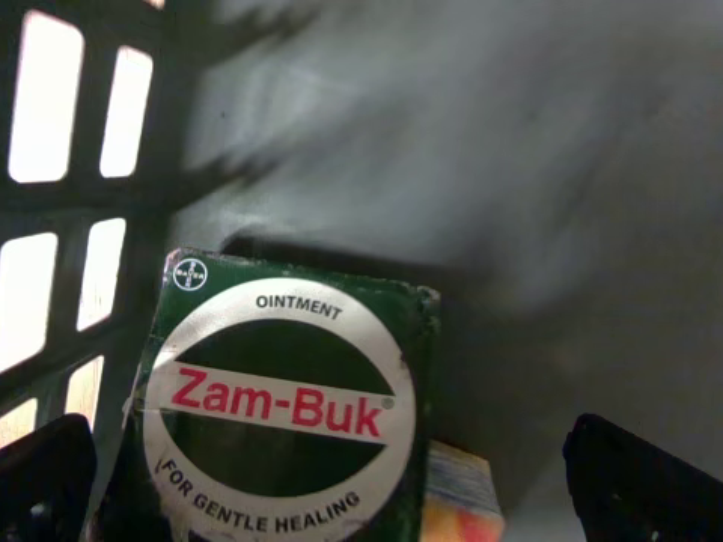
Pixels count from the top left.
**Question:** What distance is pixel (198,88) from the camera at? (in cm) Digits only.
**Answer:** 12.3

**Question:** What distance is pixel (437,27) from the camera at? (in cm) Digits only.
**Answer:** 12.2

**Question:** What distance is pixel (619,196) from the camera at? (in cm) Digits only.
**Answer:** 13.2

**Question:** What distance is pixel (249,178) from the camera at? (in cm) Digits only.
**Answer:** 12.9

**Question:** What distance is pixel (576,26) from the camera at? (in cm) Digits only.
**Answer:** 12.2

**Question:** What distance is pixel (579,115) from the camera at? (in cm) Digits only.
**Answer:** 12.7

